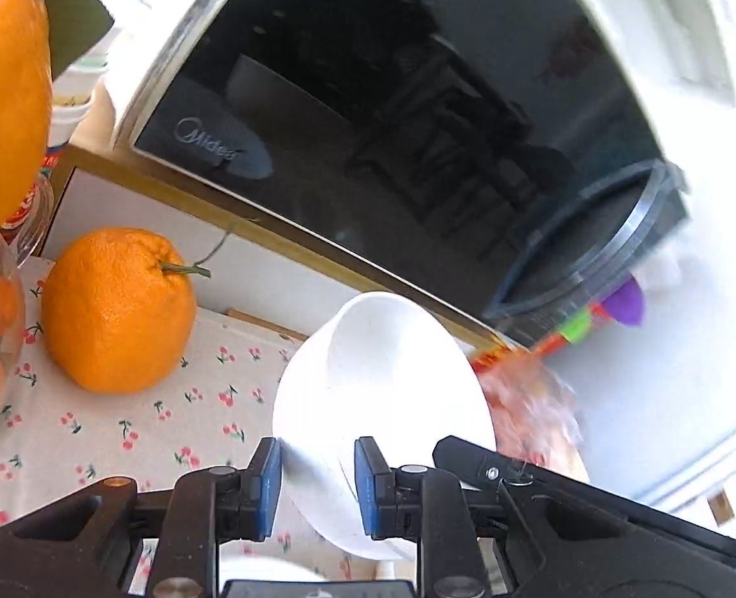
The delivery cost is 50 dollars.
please estimate depth for the spot at (447, 574)
I need it in cm.

6.2 centimeters

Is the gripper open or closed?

The gripper is partly open.

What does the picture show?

A gripper is at a white cup or bowl over a cherry-patterned cloth, with oranges on the left and a Midea microwave behind.

Estimate depth: the big orange at (119, 311). I need it in cm.

21.3 centimeters

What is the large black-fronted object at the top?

A Midea microwave

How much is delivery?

Delivery costs 50 dollars.

